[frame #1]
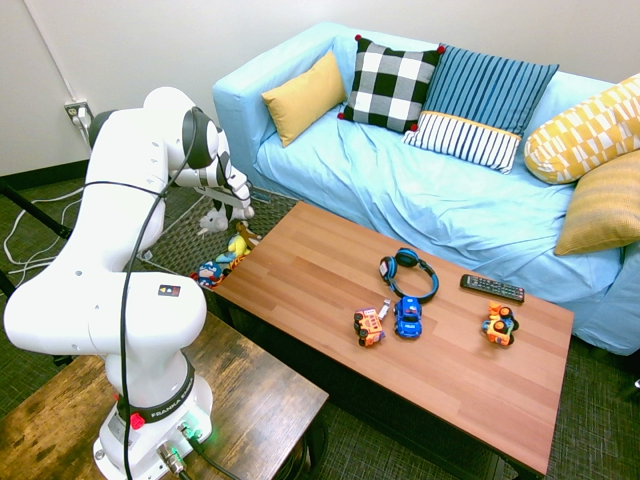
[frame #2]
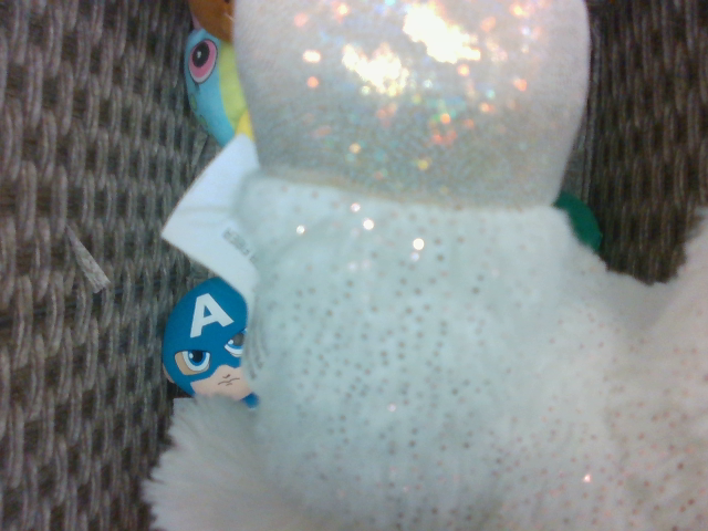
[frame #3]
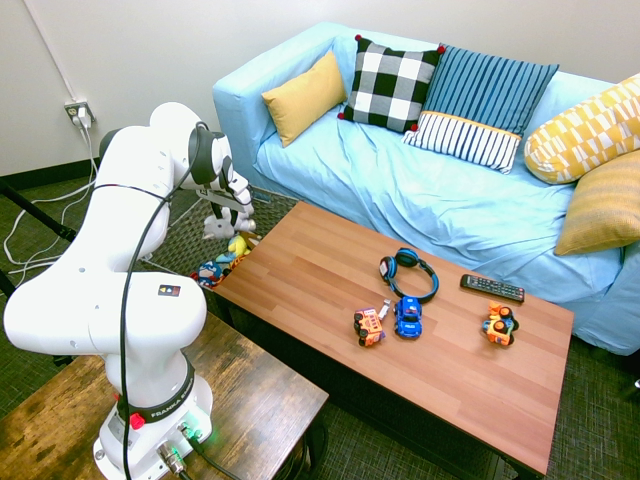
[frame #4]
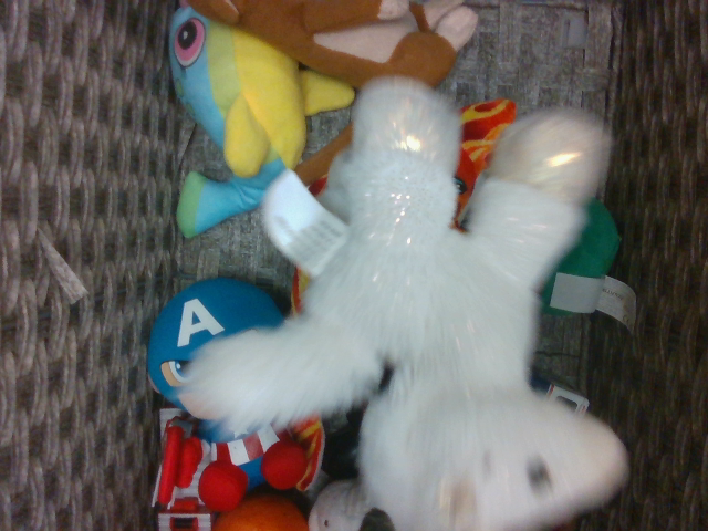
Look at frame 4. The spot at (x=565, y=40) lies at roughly 28.4 cm from the camera.
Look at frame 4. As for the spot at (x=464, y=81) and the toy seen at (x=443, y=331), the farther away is the spot at (x=464, y=81).
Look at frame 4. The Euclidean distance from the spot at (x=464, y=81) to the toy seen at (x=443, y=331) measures 15.7 cm.
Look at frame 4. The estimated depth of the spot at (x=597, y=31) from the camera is 28.2 cm.
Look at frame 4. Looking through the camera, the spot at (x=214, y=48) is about 23.5 cm away.
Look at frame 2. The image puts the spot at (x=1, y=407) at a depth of 17.0 cm.
